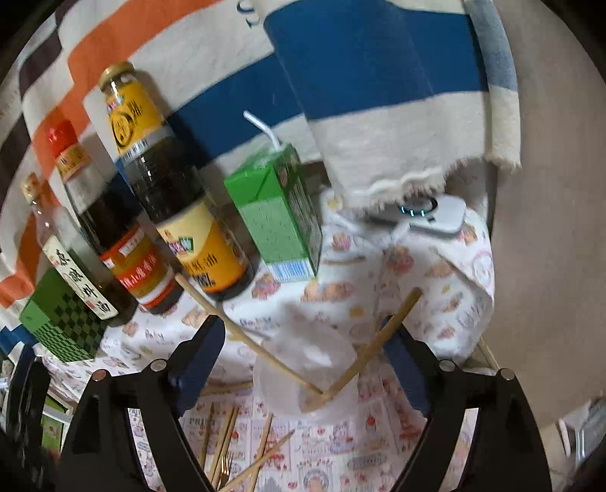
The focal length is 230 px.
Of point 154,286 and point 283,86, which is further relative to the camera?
point 154,286

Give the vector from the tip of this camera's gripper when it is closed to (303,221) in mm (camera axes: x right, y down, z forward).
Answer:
(-1, -64, 63)

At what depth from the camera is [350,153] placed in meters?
0.105

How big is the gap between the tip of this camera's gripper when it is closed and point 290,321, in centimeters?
9.6

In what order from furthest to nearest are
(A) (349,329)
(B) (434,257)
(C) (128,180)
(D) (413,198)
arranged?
(A) (349,329), (D) (413,198), (B) (434,257), (C) (128,180)

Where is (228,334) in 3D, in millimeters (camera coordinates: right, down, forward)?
(-79, 84, 226)

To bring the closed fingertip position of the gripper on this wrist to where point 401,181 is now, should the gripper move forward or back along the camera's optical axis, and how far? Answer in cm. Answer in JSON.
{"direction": "back", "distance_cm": 1.9}

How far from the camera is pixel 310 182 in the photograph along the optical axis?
0.282 metres

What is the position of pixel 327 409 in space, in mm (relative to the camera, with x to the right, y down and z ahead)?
(20, 128, 162)

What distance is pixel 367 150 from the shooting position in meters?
0.102

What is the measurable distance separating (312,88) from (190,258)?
16.0 cm

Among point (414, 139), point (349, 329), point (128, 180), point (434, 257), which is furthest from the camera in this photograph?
point (349, 329)

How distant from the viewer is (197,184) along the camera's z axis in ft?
0.551

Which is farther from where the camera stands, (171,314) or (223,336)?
(171,314)

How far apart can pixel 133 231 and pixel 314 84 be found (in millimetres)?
223

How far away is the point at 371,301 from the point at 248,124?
7.96 inches

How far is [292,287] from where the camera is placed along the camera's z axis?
0.682 ft

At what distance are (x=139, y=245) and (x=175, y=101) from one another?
150 millimetres

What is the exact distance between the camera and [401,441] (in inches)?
6.51

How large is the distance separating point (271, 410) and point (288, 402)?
17 millimetres

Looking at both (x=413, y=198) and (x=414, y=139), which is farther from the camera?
(x=413, y=198)

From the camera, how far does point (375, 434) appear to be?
188mm

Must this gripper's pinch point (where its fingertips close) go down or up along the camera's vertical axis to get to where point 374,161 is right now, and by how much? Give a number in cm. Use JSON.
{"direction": "up", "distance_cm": 8.3}

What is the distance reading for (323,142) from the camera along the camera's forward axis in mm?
109

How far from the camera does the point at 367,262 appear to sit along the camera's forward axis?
0.202m

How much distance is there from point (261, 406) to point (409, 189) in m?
0.302

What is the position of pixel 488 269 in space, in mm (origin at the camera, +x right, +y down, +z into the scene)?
(185, 14, 178)
